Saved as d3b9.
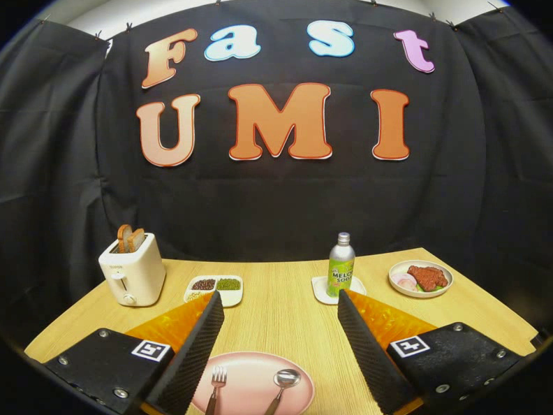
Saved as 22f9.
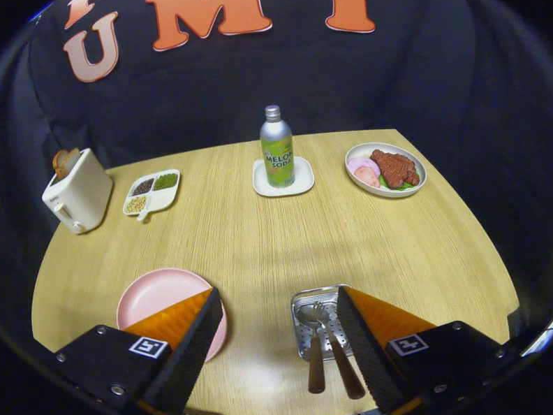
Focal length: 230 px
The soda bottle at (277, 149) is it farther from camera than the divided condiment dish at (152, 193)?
no
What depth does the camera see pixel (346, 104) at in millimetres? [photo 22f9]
624 mm.
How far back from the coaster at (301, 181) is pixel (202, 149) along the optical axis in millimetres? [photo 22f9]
by 174 mm
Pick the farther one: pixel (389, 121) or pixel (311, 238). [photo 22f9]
Pixel (389, 121) is further away.
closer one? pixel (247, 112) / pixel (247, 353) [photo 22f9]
Pixel (247, 353), by the look of it.
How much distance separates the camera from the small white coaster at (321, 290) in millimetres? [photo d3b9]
Maybe 542 mm.
